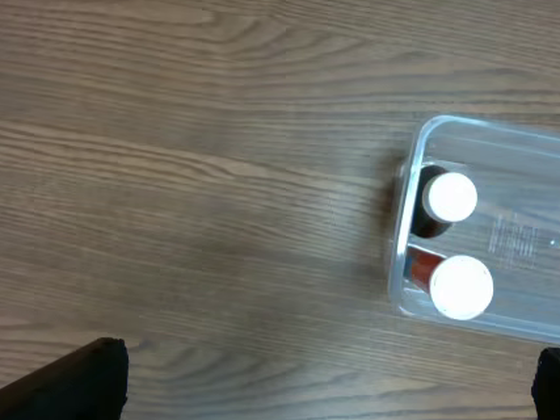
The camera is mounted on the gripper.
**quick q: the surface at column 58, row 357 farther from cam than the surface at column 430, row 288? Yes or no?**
Yes

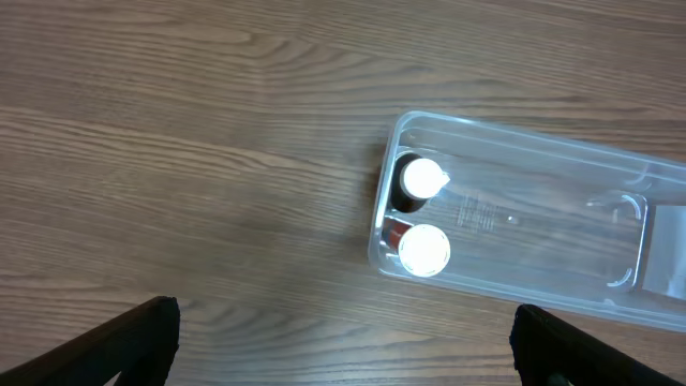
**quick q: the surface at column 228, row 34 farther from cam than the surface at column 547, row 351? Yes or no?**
Yes

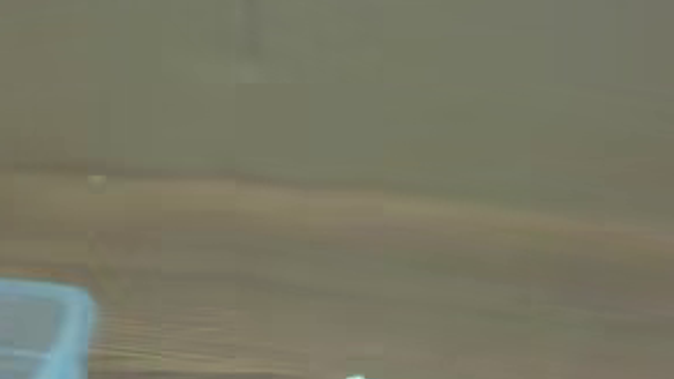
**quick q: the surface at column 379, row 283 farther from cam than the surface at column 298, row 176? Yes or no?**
No

